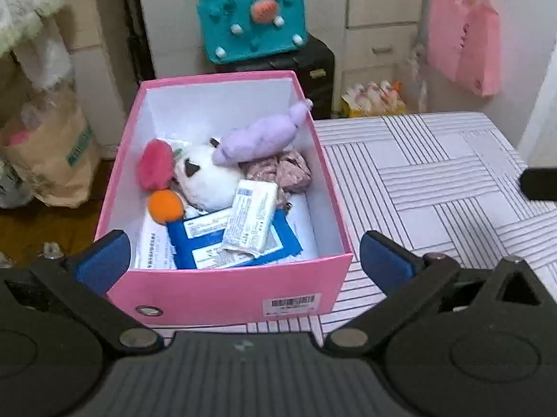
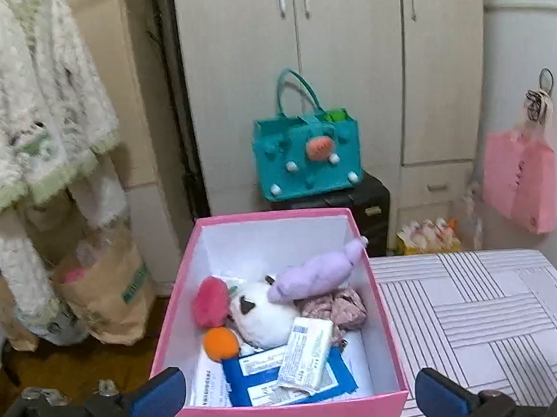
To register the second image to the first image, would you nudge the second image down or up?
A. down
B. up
B

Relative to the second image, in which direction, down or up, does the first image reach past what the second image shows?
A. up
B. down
B

